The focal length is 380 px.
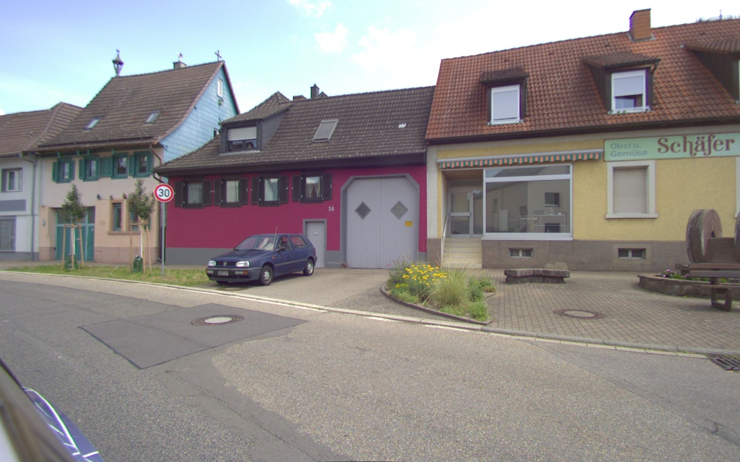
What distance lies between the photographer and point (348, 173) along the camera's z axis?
1586 centimetres

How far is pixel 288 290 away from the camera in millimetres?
9785

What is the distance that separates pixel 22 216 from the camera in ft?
72.8

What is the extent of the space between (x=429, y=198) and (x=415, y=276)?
6987 mm

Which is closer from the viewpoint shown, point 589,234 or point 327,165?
point 589,234

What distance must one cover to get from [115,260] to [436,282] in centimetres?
1856

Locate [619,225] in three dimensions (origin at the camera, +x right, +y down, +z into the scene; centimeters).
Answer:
(839, -15, 1262)

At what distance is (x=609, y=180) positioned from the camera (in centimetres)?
1275

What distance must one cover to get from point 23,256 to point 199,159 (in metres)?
13.2

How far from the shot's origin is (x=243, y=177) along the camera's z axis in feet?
57.2

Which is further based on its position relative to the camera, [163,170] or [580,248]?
[163,170]

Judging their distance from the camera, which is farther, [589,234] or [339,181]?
[339,181]

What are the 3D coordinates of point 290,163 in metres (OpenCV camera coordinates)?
(-3.03, -2.64, 15.80)

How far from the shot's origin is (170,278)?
1236cm

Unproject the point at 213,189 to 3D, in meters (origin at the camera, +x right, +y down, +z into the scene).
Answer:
(-7.05, -1.84, 17.97)

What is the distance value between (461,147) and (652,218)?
6.55 meters

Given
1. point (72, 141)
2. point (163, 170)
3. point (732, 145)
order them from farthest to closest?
point (72, 141), point (163, 170), point (732, 145)

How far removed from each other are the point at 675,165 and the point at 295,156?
13369 mm

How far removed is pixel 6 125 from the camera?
85.9 ft

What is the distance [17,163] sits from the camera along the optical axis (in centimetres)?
2238

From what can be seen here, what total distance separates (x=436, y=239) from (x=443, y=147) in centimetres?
340

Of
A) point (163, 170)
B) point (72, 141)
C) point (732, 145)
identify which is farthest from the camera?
point (72, 141)

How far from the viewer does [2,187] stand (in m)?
22.8
